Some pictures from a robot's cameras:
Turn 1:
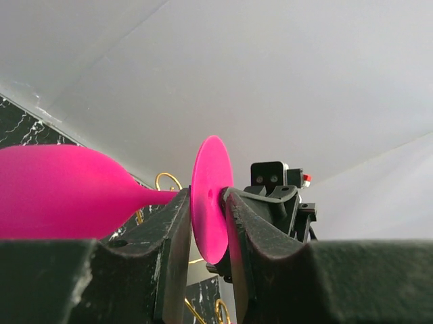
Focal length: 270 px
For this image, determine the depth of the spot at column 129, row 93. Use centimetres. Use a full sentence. The spot at column 129, row 93 sits 67.1 centimetres from the camera.
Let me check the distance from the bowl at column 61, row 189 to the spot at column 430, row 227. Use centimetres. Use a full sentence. The estimated distance from the spot at column 430, row 227 to the bowl at column 61, row 189 is 85.0 centimetres.
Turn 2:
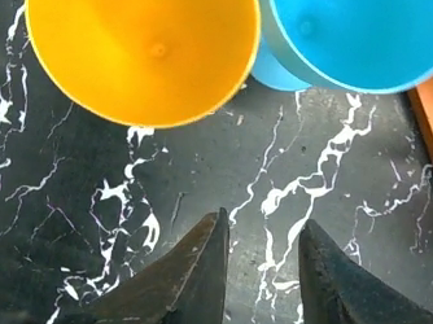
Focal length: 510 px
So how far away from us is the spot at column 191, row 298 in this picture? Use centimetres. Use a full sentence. The spot at column 191, row 298 sits 8.6 centimetres from the camera.
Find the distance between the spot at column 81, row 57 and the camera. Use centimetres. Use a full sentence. Seen from the camera, the spot at column 81, row 57 lies at a depth of 22.3 centimetres.
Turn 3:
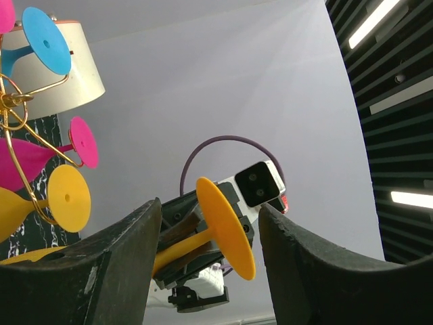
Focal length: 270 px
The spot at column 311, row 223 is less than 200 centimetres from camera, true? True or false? true
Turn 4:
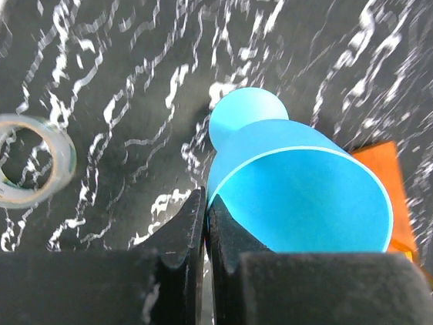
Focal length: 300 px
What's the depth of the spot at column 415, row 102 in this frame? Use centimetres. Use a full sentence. The z-distance from the camera to the spot at column 415, row 102 is 41.0 centimetres.
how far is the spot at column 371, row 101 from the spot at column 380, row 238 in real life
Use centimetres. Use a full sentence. The straight-line distance between the spot at column 380, row 238 and the spot at column 371, row 101 is 32.3 centimetres.
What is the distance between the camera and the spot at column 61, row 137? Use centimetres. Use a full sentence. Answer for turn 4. As far as I can tell, the spot at column 61, row 137 is 32.2 centimetres from the camera.
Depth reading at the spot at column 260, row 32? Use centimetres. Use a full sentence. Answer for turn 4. The spot at column 260, row 32 sits 36.6 centimetres from the camera.
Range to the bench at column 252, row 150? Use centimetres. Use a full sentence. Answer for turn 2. The range from the camera to the bench at column 252, row 150 is 36.4 centimetres.
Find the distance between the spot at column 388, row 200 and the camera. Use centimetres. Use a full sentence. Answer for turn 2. From where the picture was taken, the spot at column 388, row 200 is about 37.4 centimetres away.
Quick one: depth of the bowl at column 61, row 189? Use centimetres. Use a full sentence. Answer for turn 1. The scene depth at the bowl at column 61, row 189 is 15.8 centimetres.
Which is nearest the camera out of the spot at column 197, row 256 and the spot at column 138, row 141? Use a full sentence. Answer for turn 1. From the camera's viewpoint, the closer of the spot at column 197, row 256 and the spot at column 138, row 141 is the spot at column 197, row 256.
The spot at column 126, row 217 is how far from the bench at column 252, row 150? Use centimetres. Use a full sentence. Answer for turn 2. In the real scene, the bench at column 252, row 150 and the spot at column 126, row 217 are separated by 10.0 centimetres, point to point.
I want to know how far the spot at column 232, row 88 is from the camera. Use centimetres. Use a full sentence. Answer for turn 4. The spot at column 232, row 88 has a depth from the camera of 36.8 centimetres.
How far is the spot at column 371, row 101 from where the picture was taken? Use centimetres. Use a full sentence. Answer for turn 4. The spot at column 371, row 101 is at a depth of 40.0 centimetres.
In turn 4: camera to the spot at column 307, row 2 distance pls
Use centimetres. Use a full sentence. The spot at column 307, row 2 appears at a camera distance of 37.2 centimetres.
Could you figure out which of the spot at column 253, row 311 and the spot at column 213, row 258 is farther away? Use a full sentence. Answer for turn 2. Of the two, the spot at column 253, row 311 and the spot at column 213, row 258, the farther is the spot at column 253, row 311.
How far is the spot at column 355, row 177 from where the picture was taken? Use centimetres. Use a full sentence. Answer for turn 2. Relative to the camera, the spot at column 355, row 177 sits at a depth of 37.0 centimetres.
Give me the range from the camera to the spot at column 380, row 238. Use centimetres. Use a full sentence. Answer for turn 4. As far as I can tell, the spot at column 380, row 238 is 13.0 centimetres from the camera.
